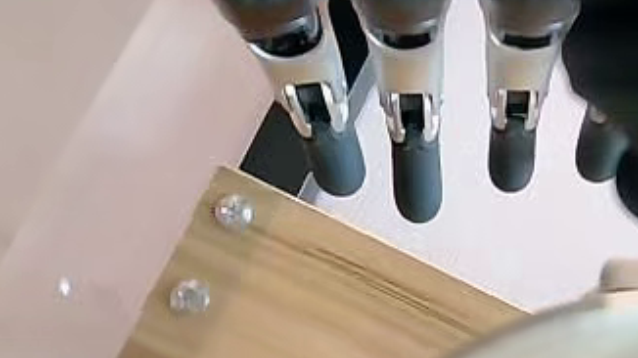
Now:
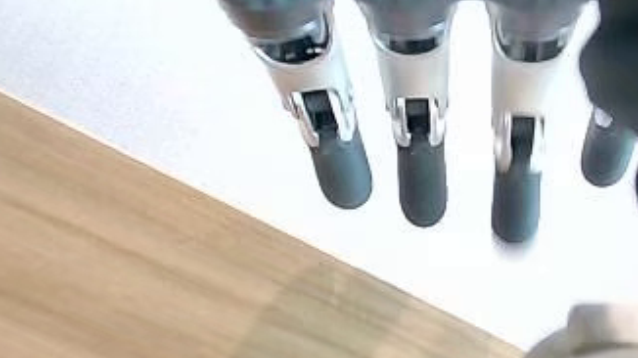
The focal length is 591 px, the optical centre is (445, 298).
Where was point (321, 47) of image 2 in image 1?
on the gripper
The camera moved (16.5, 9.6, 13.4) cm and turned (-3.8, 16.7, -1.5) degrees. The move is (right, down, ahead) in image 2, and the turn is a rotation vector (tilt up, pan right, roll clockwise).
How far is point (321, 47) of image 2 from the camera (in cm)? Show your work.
In image 1: it moves with the camera, so can't triangulate
Estimated depth ≈ 9.4 cm
